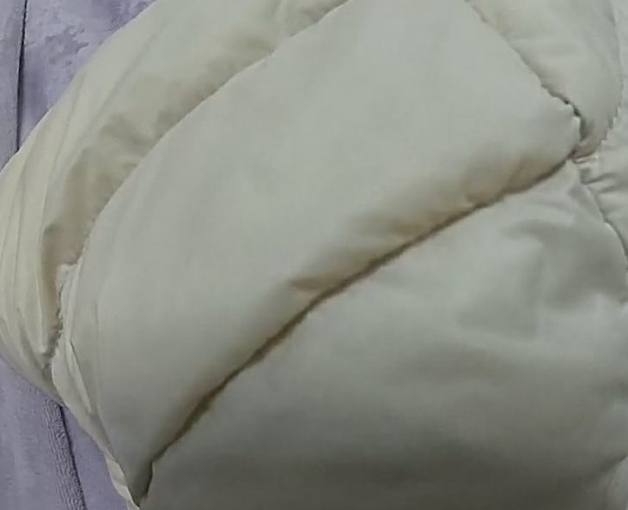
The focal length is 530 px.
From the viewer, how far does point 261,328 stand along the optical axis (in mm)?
57

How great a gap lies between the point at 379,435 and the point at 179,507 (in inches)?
1.19

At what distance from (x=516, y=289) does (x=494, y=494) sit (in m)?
0.023

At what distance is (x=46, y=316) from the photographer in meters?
0.096

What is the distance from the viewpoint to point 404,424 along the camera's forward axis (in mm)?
53

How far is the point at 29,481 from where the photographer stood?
182 mm

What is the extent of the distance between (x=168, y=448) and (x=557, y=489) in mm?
49

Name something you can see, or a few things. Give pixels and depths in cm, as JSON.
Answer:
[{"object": "cream quilted puffer jacket", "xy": [382, 222], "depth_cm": 5.3}]

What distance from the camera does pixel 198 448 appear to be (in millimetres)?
60

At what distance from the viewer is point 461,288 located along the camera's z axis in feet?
0.171

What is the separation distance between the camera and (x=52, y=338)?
0.096 m

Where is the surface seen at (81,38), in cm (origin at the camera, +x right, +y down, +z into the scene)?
(-15.4, -13.9, 29.7)

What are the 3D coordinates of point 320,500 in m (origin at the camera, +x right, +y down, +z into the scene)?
(0.000, 0.028, 0.056)

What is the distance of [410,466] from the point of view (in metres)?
0.053

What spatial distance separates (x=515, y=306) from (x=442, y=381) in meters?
0.011
